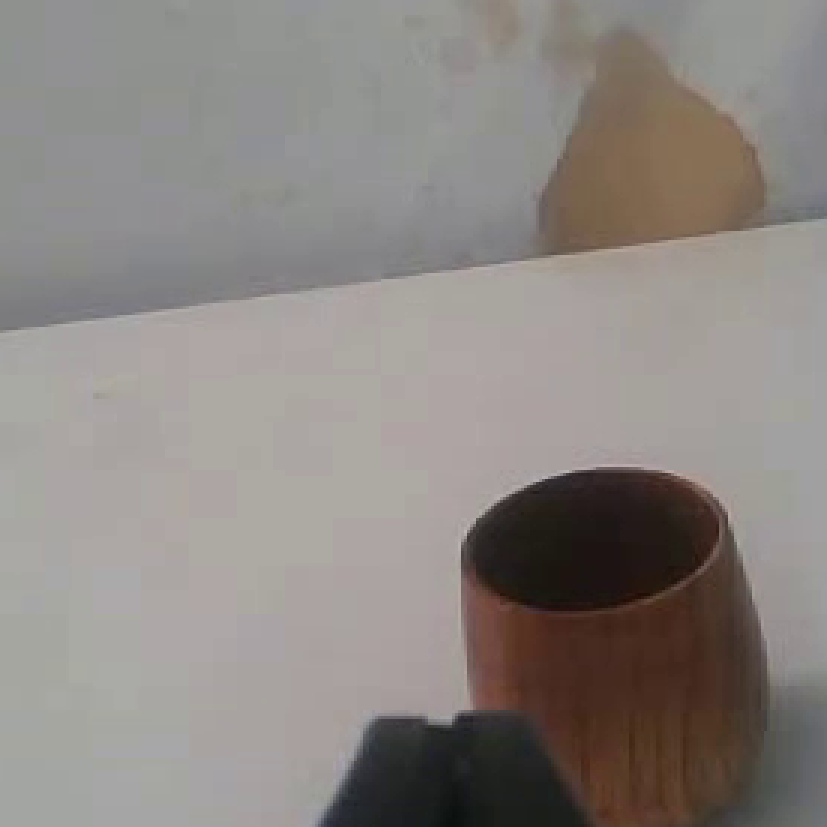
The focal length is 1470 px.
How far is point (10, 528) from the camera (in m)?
0.566
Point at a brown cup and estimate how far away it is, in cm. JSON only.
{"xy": [618, 642], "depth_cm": 32.2}
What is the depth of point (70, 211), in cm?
75.6
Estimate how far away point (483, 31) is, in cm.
68.5
